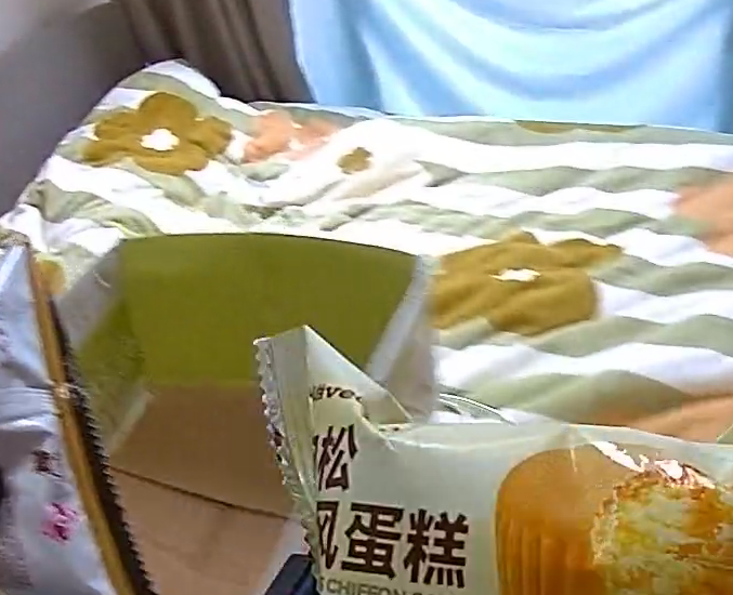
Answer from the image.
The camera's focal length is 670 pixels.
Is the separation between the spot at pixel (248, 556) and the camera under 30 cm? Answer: No.
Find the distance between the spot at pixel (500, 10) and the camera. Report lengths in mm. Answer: 1440 mm.
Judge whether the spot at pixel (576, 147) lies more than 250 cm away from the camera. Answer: No.
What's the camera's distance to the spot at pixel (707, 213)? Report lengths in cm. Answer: 92.0 cm.
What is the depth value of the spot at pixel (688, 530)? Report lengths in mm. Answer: 83 mm.
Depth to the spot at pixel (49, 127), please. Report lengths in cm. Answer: 136.3 cm.
